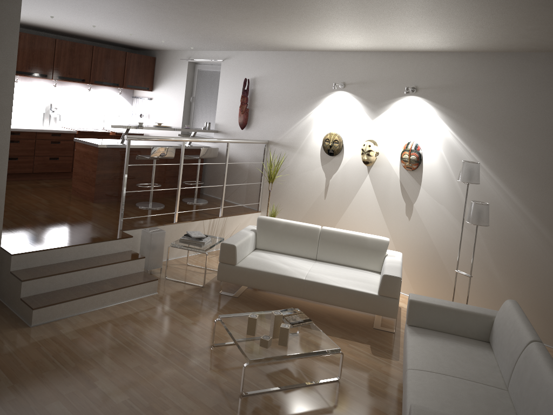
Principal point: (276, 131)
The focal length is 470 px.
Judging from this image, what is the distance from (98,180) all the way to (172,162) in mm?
1217

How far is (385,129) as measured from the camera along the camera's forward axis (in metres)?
5.70

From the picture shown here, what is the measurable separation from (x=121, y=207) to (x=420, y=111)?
3525 millimetres

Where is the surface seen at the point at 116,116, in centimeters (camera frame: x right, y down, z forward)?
(-304, -29, 897)

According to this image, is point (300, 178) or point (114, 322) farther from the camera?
point (300, 178)

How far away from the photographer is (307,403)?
3.20 meters

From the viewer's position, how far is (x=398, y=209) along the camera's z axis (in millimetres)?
5547

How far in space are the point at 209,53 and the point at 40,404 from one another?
5.74 meters

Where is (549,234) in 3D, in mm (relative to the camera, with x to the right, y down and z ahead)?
(2618, 987, 4534)

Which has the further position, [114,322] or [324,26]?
[324,26]

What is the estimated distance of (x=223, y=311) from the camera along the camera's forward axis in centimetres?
448

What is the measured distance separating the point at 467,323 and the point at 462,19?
2.33 metres

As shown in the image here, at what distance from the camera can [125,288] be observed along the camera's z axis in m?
4.44

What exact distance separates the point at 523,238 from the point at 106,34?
615cm

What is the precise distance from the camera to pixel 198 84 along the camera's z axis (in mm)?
8177

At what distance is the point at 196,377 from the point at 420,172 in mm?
3261

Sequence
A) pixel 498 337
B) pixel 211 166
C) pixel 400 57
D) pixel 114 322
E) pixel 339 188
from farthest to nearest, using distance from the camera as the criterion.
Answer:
pixel 211 166 > pixel 339 188 > pixel 400 57 > pixel 114 322 > pixel 498 337

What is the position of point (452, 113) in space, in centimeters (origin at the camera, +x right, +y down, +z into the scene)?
(193, -20, 518)

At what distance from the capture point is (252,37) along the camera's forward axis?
18.9ft

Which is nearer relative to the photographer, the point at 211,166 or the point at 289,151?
the point at 289,151

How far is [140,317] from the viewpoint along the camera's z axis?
13.7ft

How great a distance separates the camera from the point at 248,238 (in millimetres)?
5052

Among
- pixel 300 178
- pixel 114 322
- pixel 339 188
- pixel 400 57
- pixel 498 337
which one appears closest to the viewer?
pixel 498 337
